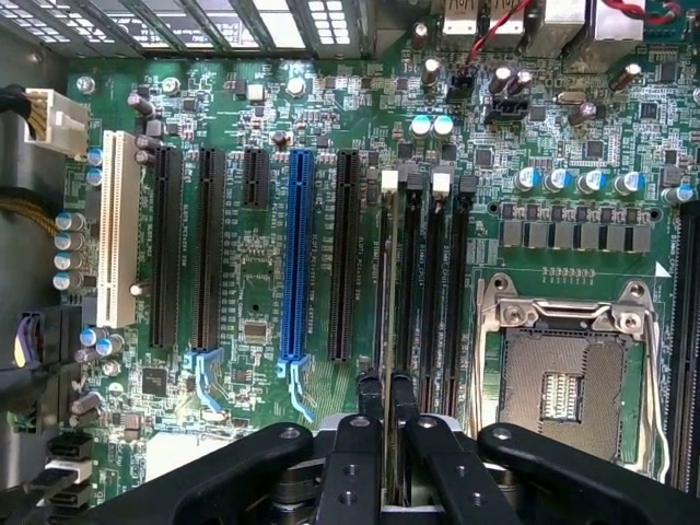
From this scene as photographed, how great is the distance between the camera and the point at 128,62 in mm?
199

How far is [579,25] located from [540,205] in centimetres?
6.8

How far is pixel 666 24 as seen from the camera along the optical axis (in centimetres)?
17.3

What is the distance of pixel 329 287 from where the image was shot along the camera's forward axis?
193 millimetres

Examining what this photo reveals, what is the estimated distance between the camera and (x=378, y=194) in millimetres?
189

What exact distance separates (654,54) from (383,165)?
0.122 metres

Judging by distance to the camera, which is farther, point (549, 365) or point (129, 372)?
point (129, 372)

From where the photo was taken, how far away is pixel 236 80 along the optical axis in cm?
19.4

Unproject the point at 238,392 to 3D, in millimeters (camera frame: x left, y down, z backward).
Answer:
(51, 57, -198)

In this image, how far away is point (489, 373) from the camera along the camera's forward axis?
18.5 cm

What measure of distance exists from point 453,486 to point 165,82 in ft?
0.657

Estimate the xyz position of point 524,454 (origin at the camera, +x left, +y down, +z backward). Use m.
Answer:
(-0.039, 0.041, -0.094)

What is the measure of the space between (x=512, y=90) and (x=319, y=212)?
9.7cm

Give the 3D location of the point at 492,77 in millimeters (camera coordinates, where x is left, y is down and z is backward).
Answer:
(-60, -79, -178)

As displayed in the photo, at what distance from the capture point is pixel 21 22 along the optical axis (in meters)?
0.171

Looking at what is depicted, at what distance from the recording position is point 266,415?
19.7 cm

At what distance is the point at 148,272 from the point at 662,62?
0.242 metres

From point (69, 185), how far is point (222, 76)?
9.0cm

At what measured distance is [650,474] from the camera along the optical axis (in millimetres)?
179

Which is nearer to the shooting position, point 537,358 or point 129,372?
point 537,358

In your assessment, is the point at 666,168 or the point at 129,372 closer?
the point at 666,168
